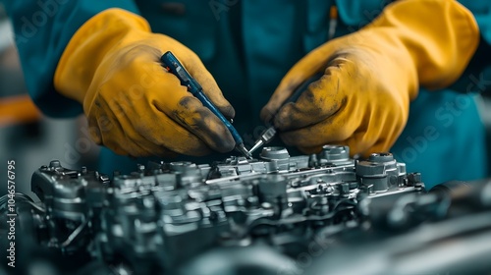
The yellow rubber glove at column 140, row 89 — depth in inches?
31.0 inches
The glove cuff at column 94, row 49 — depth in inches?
34.3 inches
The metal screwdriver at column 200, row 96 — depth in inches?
30.1 inches
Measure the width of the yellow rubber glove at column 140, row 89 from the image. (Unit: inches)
4.8 inches
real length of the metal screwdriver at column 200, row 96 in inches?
5.0 inches
